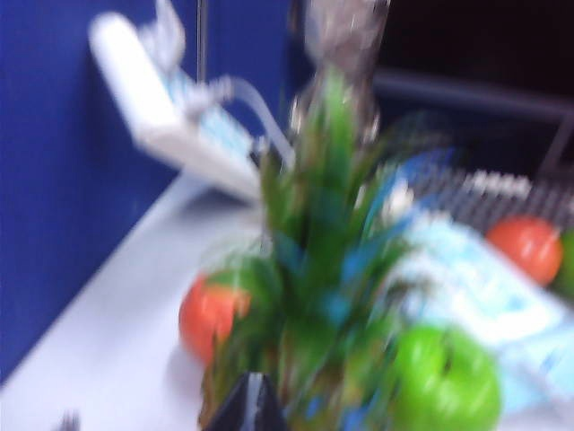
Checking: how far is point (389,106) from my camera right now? 0.566 m
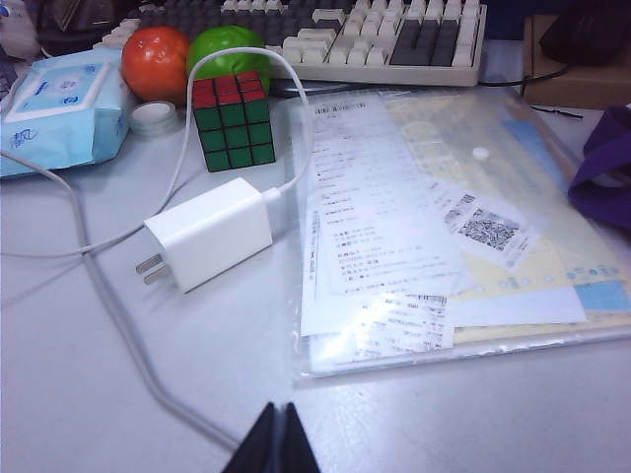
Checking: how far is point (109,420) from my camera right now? 0.222 m
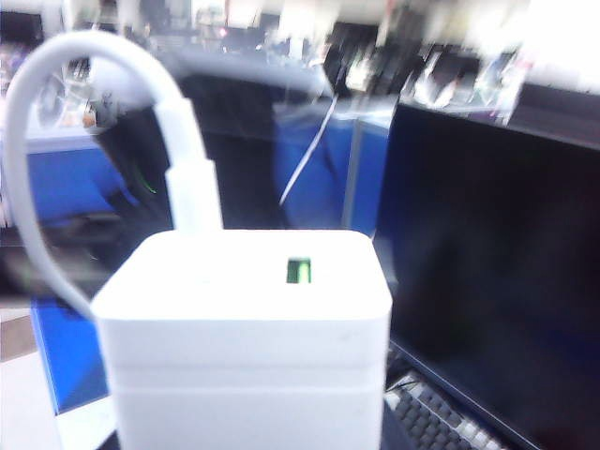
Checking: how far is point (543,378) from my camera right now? 0.475 m
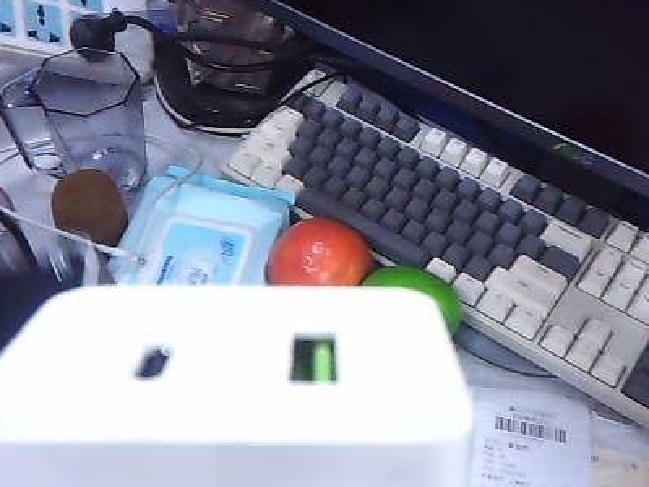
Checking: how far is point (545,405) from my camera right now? 0.528 m
